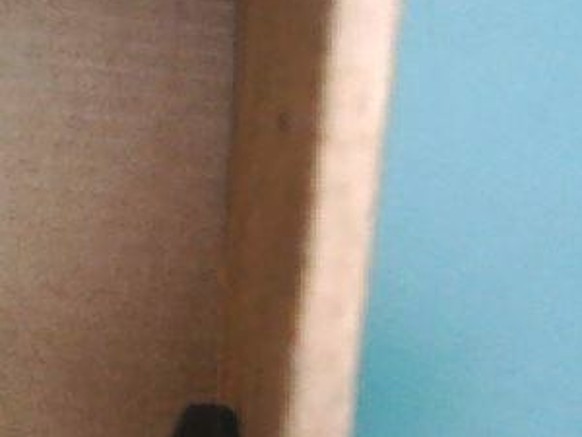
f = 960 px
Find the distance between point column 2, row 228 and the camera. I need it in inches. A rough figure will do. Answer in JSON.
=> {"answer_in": 6}
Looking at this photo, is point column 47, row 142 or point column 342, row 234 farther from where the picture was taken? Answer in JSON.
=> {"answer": "point column 47, row 142"}
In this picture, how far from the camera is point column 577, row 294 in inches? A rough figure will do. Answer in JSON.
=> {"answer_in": 7}
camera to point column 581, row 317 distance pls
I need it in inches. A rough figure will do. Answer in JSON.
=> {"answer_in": 7}
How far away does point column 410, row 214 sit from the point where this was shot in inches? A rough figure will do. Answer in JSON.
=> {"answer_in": 7}
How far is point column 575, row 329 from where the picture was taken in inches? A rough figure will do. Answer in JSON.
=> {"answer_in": 7}
